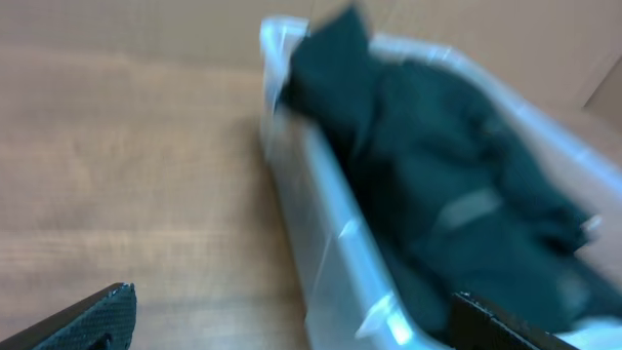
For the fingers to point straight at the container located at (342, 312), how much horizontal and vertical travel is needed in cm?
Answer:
Needs 2.8 cm right and 7.4 cm down to point at the container located at (342, 312).
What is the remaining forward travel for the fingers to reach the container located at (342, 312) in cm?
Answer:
6.6 cm in the pointing direction.
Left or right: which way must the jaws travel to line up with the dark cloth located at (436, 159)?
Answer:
Should be right.
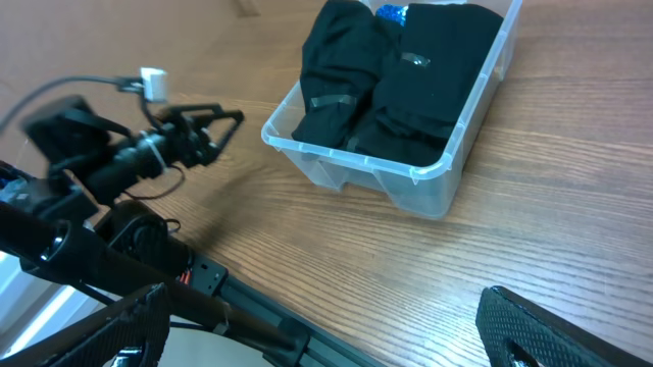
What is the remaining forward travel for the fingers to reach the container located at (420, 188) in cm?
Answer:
27.3 cm in the pointing direction.
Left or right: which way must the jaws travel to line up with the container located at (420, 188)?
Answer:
Should be right.
